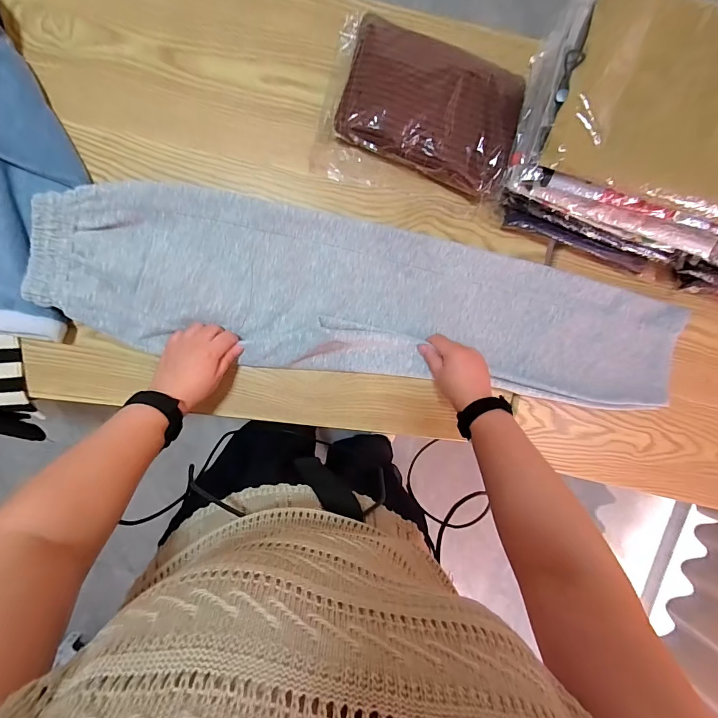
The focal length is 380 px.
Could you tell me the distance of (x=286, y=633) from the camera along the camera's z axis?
0.587ft

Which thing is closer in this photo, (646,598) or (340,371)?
(340,371)

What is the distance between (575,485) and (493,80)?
1.560m

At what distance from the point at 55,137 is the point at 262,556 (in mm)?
575

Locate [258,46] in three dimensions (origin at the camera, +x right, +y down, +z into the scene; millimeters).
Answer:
(-135, -420, 512)

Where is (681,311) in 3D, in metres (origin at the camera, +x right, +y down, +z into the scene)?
(0.485, -0.072, 0.573)

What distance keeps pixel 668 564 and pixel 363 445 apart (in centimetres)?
122.1

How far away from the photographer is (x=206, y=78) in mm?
507

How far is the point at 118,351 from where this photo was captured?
527mm

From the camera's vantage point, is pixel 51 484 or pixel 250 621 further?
pixel 51 484

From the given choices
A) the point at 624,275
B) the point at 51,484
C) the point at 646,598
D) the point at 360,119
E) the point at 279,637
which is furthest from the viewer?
the point at 646,598

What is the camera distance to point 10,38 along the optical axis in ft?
1.522

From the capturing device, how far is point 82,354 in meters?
0.522

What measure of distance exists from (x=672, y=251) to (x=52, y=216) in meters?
0.785

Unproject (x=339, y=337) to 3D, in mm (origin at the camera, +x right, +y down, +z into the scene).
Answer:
(-25, -29, 496)

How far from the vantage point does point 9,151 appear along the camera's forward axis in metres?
0.454

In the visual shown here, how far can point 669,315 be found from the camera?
0.576 m

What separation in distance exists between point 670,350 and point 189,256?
715mm

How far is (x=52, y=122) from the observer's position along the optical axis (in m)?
0.482

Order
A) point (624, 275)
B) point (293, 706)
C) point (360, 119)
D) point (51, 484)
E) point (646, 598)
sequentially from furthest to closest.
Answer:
point (646, 598) > point (624, 275) > point (360, 119) > point (51, 484) > point (293, 706)

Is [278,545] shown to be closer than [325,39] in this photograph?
Yes

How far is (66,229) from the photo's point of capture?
457 millimetres

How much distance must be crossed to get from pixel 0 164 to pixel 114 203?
0.490 ft
